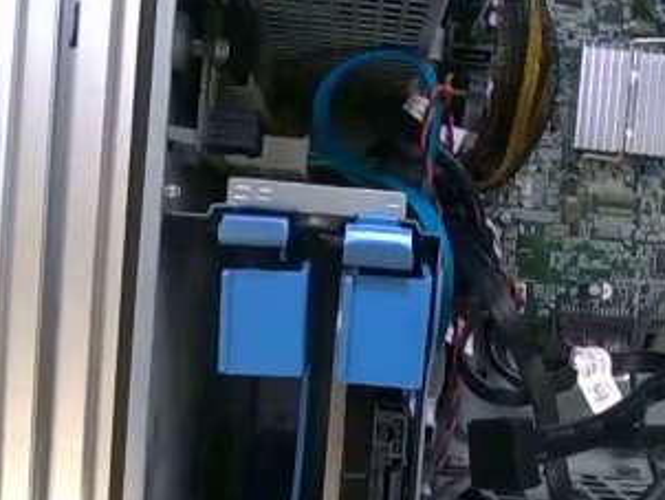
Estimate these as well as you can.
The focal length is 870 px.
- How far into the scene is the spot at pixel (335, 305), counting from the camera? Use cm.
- approximately 22.5 centimetres
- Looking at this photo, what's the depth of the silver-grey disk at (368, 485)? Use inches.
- approximately 8.3 inches
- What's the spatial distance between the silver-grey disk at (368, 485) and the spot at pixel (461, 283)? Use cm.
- approximately 8.2 centimetres
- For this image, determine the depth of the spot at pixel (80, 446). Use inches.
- approximately 15.0 inches
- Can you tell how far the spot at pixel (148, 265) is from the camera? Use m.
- approximately 0.206 metres
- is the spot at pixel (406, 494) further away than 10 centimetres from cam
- yes
